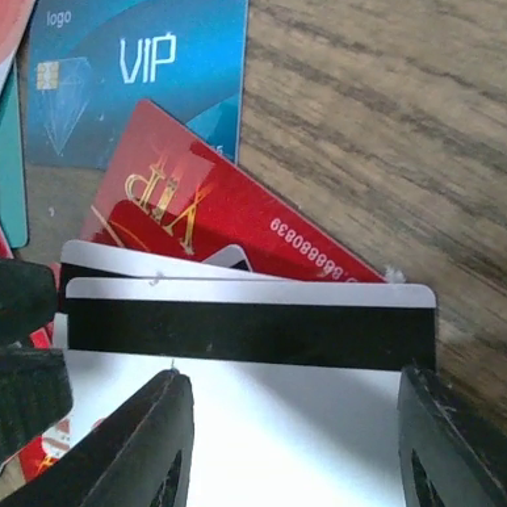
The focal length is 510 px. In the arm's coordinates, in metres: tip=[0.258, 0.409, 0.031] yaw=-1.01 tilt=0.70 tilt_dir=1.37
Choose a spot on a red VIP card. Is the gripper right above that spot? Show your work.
Red VIP card: at (172, 197)
Where the gripper would land: (324, 386)
Gap right in the image ≈ -0.045 m
Gap up in the image ≈ 0.040 m
Image right, in the arm's axes = (cos(yaw), sin(yaw)) = (cos(-1.01), sin(-1.01)) = (0.532, -0.847)
Image up, in the arm's axes = (-sin(yaw), cos(yaw)) = (0.847, 0.532)
Move = gap right × image right + gap up × image up = -0.045 × (0.532, -0.847) + 0.040 × (0.847, 0.532) = (0.010, 0.059) m
Goal = tip + move = (0.258, 0.409) + (0.010, 0.059) = (0.268, 0.468) m
Length of the move = √(0.010² + 0.059²) = 0.060 m
Lined up (within 0.02 m)? 0.060 ≥ 0.02, so no
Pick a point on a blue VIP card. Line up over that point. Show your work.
Blue VIP card: at (156, 33)
Where the gripper would land: (324, 386)
Gap right in the image ≈ -0.049 m
Gap up in the image ≈ 0.083 m
Image right, in the arm's axes = (cos(yaw), sin(yaw)) = (cos(-1.01), sin(-1.01)) = (0.532, -0.847)
Image up, in the arm's axes = (-sin(yaw), cos(yaw)) = (0.847, 0.532)
Move = gap right × image right + gap up × image up = -0.049 × (0.532, -0.847) + 0.083 × (0.847, 0.532) = (0.044, 0.086) m
Goal = tip + move = (0.258, 0.409) + (0.044, 0.086) = (0.302, 0.495) m
Length of the move = √(0.044² + 0.086²) = 0.097 m
Lined up already (within 0.02 m)? 0.097 ≥ 0.02, so no
